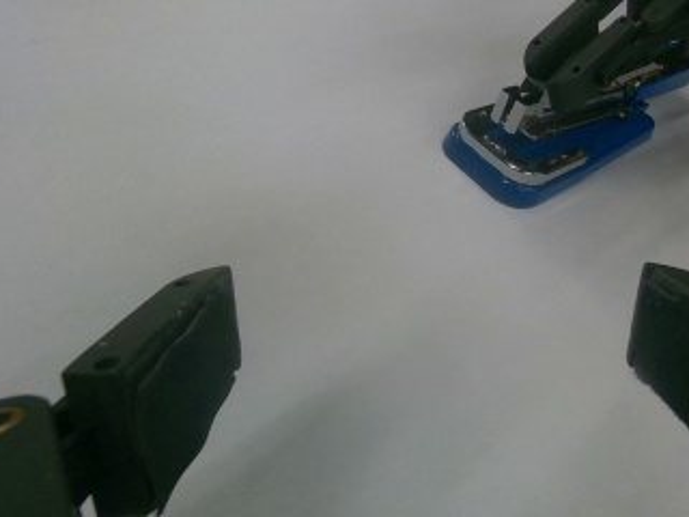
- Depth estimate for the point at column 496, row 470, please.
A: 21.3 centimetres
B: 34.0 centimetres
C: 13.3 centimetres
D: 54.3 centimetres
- C: 13.3 centimetres
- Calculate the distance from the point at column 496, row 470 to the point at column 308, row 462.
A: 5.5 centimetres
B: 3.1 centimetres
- A: 5.5 centimetres
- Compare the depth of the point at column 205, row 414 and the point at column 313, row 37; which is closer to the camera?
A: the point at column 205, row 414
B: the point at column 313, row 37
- A: the point at column 205, row 414
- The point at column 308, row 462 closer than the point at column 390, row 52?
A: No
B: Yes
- B: Yes
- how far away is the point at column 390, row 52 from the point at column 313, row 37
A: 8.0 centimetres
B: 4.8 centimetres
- B: 4.8 centimetres
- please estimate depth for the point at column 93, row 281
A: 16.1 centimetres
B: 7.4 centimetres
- A: 16.1 centimetres
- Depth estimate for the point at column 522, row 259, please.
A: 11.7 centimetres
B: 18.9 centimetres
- B: 18.9 centimetres
